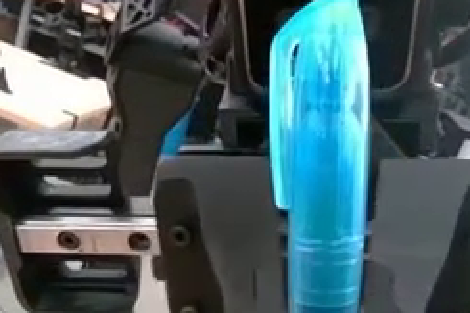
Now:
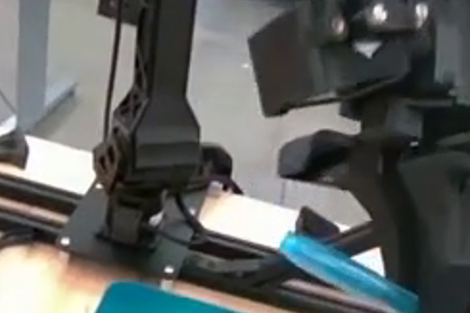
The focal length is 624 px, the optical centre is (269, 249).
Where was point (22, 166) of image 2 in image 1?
out of view
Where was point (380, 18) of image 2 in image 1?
hidden
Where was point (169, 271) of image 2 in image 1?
out of view
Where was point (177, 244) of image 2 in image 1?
out of view
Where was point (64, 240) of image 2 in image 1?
out of view
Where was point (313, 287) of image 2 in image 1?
out of view
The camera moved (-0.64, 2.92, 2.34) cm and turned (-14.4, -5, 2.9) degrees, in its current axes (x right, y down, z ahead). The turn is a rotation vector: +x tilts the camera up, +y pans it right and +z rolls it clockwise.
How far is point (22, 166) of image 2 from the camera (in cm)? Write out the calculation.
In image 1: out of view, so can't triangulate
Estimated depth ≈ 72.7 cm
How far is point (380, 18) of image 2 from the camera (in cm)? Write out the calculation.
In image 1: hidden, so can't triangulate
Estimated depth ≈ 20.6 cm
